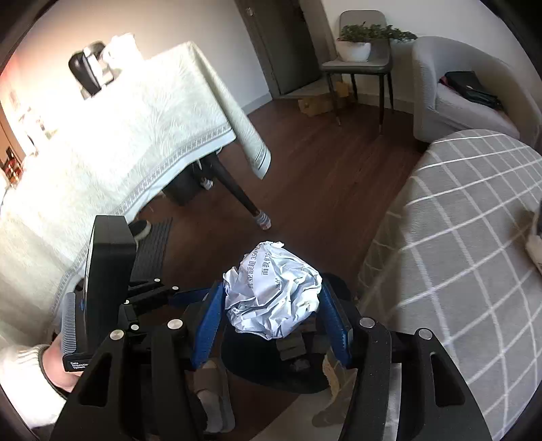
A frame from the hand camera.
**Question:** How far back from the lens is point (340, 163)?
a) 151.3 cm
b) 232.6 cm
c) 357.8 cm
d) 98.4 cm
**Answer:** d

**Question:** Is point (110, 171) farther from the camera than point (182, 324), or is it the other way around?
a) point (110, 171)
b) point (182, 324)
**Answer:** a

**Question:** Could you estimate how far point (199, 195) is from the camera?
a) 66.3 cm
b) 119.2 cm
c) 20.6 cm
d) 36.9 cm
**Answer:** b

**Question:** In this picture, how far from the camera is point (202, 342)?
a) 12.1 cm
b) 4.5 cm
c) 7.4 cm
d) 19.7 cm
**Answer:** c

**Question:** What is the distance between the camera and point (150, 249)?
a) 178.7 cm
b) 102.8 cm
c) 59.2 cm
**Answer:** b

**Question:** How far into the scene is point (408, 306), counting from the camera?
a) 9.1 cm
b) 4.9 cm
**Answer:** a

